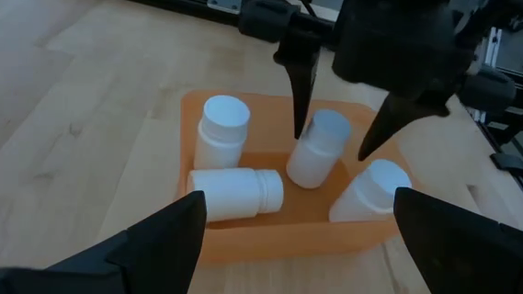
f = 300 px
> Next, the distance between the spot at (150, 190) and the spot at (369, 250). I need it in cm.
~19.7 cm
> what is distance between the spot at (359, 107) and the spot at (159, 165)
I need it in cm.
~20.2 cm
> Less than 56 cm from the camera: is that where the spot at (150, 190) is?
yep
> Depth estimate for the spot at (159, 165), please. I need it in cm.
~26.7 cm
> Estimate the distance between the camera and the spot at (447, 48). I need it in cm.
~13.0 cm
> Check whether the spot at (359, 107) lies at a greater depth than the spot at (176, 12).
nope
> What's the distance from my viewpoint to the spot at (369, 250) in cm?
~26.0 cm
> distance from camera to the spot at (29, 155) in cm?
~24.5 cm
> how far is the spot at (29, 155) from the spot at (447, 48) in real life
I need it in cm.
~29.9 cm
